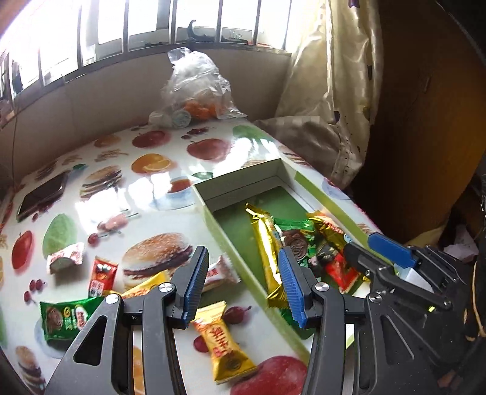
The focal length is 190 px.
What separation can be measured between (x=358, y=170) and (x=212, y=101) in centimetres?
50.2

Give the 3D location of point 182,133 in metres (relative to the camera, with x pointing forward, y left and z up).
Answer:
(0.397, 0.136, 0.164)

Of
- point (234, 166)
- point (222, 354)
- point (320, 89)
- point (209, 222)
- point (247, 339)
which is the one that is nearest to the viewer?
point (222, 354)

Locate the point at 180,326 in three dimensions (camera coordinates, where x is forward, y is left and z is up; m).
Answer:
(0.063, 0.026, -0.052)

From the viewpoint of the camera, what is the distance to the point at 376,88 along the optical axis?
40.5 cm

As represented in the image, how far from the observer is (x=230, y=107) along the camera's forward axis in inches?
15.97

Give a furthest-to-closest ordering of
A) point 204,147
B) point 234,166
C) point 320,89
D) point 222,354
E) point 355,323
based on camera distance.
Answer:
1. point 320,89
2. point 204,147
3. point 234,166
4. point 222,354
5. point 355,323

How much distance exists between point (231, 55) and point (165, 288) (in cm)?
63.9

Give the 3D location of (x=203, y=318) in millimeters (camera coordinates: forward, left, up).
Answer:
(138, 34, -99)

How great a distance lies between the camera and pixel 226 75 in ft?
1.633

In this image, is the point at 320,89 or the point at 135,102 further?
the point at 320,89

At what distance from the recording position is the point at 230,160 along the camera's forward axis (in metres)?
0.328

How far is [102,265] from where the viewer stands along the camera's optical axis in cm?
15.6

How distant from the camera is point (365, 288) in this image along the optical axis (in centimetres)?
17.5

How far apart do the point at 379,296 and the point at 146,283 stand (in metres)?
0.183

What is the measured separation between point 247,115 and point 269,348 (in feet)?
2.215

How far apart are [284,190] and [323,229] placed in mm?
93

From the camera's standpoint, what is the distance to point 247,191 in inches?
10.70

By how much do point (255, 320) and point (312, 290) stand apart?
0.366 ft

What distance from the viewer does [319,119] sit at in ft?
1.810

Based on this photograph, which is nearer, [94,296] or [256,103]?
[94,296]

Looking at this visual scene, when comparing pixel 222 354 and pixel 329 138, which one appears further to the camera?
pixel 329 138

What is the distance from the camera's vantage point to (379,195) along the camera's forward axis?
2.376 ft
